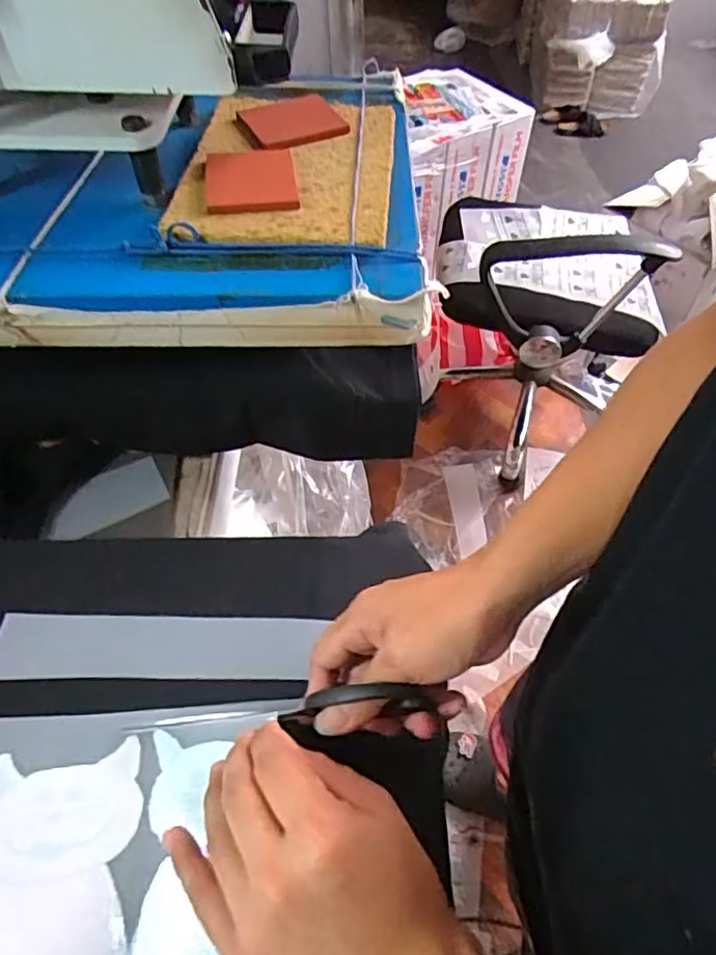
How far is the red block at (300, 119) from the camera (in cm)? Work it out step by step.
Endpoints: (245, 133), (339, 113)
Actual size ≈ 9.4 cm
Size in pixels = √((339 − 245)² + (133 − 113)²) = 96 px
Focal length ≈ 600 px
Depth = focal length × actual size / size in pixels = 600 × 9.4 / 96 = 58.8 cm
